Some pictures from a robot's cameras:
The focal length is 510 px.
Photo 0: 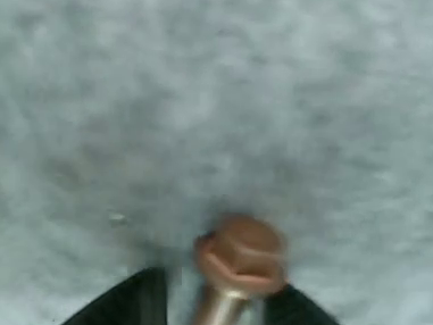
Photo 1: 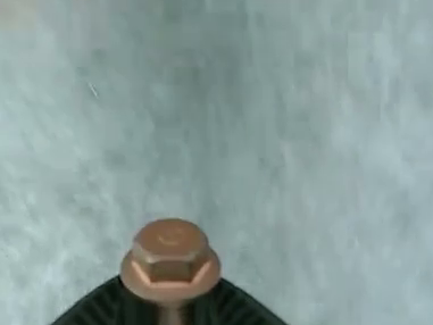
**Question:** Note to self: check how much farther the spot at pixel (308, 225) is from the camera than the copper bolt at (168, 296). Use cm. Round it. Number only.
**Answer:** 11

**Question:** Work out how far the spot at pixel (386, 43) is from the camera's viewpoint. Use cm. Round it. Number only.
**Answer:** 22

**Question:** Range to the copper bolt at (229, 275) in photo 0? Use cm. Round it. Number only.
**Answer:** 11

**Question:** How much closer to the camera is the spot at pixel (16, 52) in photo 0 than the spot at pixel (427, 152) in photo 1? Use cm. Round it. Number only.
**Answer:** 12

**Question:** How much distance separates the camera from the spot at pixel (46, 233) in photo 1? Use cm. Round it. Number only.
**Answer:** 22

